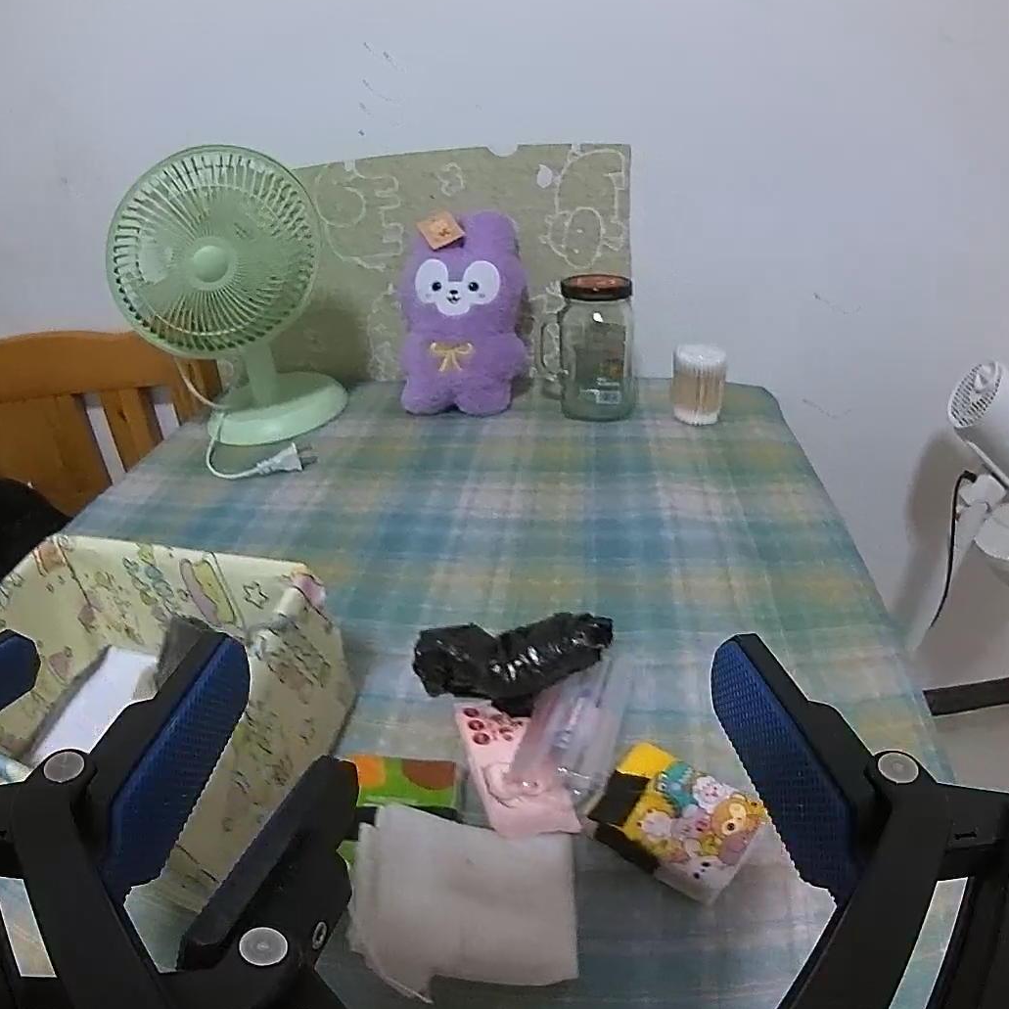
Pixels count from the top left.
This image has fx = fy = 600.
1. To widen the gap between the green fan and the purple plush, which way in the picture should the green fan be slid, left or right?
left
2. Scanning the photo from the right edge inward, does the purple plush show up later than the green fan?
no
